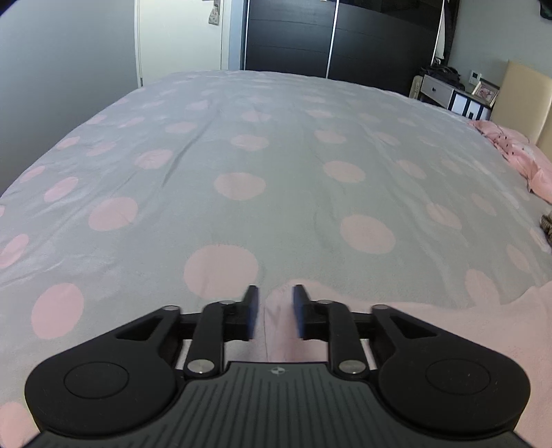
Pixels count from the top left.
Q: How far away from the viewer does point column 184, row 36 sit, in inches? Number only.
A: 58.9
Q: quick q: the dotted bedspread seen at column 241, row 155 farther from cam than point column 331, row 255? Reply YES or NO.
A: YES
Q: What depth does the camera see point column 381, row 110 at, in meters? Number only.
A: 0.716
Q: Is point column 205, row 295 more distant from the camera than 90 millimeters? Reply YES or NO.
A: YES
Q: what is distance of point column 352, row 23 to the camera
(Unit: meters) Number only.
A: 1.418
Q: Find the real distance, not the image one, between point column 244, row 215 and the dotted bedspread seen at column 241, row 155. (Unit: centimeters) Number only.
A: 14.7
